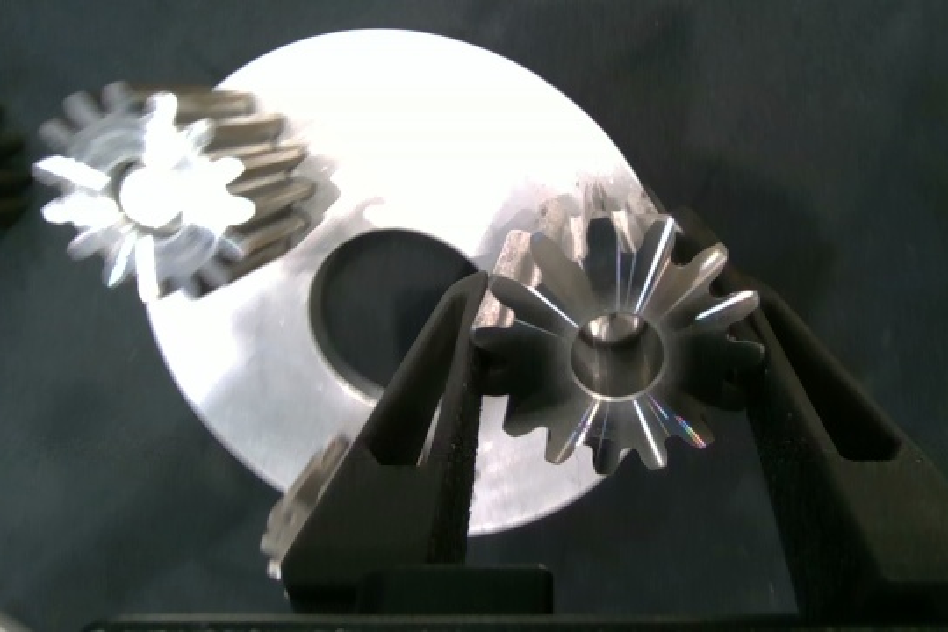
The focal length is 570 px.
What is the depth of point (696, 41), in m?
0.12
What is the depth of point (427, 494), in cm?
7.3
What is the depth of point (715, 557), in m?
0.17
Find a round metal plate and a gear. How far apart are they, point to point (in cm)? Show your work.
Round metal plate: at (446, 139), depth ≈ 12.5 cm
Gear: at (613, 350), depth ≈ 10.0 cm
Offset in the image plane ≈ 5.6 cm
Depth offset = 12.5 − 10.0 = 2.5 cm
Straight-line distance = √(offset in the image plane² + depth offset²) = √(5.6² + 2.5²) = 6.1 cm
